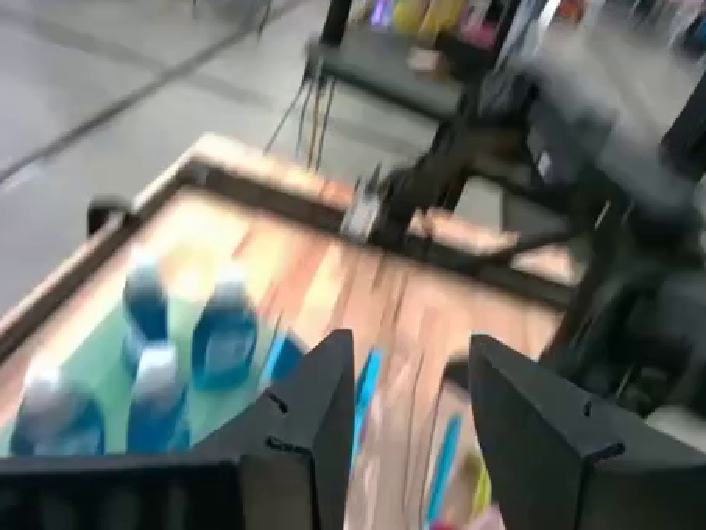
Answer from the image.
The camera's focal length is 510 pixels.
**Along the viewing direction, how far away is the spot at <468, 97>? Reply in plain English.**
The spot at <468, 97> appears at a camera distance of 525 millimeters.

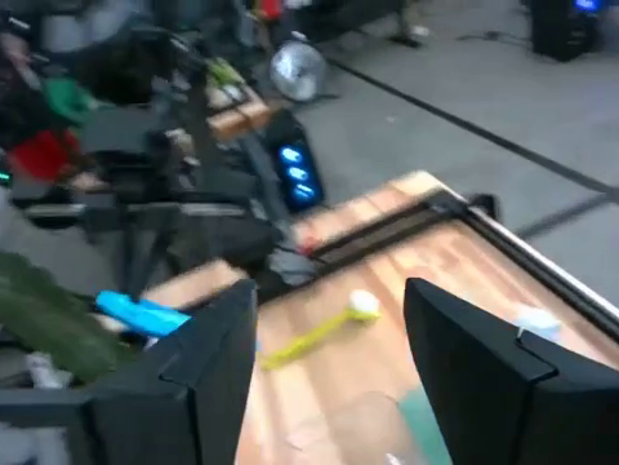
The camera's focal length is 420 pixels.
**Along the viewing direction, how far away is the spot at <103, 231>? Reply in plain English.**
The spot at <103, 231> appears at a camera distance of 317 millimeters.

